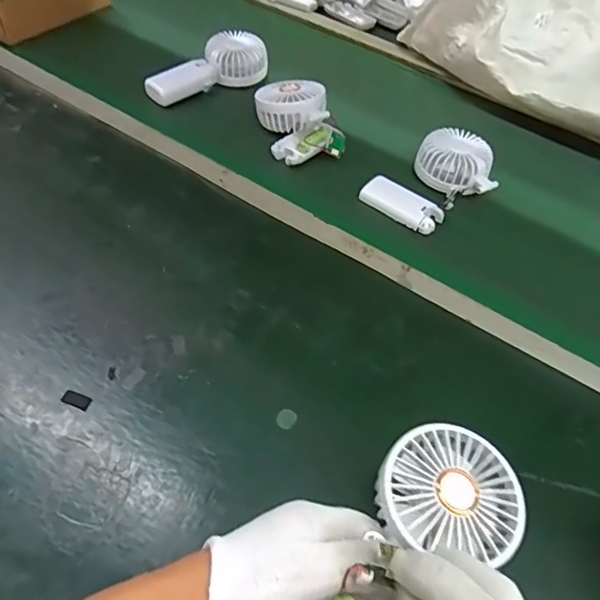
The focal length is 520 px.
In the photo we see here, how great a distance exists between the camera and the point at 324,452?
1.316 feet

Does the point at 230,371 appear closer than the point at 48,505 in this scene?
No

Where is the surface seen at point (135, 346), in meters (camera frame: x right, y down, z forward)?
(-0.142, 0.040, 0.445)

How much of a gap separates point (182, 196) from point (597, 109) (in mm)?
565

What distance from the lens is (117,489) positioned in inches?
14.64

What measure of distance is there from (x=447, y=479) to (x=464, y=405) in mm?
124

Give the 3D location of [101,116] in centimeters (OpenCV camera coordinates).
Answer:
(-24.1, -22.2, 62.7)

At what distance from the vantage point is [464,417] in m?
0.431

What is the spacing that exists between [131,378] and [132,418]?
0.117ft

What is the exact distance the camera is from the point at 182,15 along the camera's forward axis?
107.4 centimetres

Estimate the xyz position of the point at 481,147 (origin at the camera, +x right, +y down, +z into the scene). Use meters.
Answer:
(0.216, -0.181, 0.615)

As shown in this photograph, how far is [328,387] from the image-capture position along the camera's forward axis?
433 millimetres

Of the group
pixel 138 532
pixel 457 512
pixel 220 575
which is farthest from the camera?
pixel 138 532

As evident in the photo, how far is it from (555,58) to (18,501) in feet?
3.002

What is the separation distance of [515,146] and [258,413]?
63.5cm

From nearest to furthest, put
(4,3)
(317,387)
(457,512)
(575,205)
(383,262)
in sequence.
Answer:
(457,512) → (317,387) → (383,262) → (4,3) → (575,205)

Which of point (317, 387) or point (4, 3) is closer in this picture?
point (317, 387)

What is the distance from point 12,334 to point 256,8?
739 millimetres

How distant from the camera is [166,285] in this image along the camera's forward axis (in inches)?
19.29

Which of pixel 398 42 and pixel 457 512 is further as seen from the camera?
pixel 398 42

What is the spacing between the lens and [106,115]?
2.059 ft

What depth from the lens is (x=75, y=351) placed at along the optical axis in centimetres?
43.9

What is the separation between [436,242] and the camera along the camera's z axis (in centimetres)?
62.5
